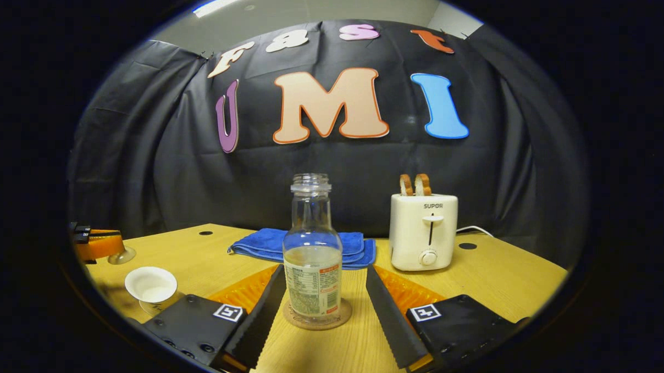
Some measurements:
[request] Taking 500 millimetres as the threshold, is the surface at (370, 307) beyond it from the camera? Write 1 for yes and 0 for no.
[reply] 0
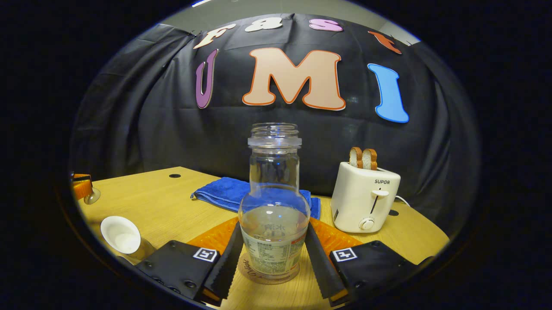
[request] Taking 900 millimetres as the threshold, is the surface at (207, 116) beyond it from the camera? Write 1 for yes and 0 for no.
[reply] 0
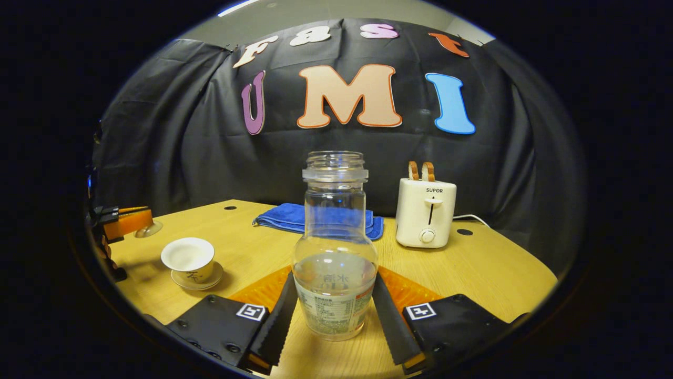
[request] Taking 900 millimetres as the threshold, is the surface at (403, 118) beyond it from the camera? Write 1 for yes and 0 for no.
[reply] 0
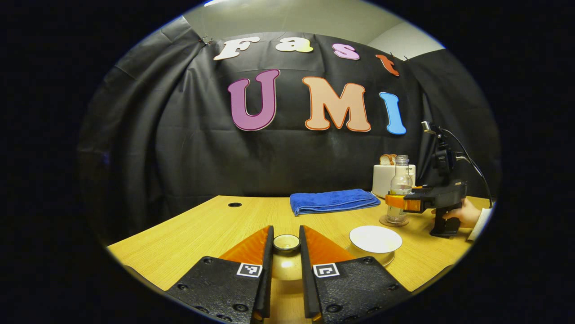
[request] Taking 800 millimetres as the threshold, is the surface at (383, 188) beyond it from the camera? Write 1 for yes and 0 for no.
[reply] 0
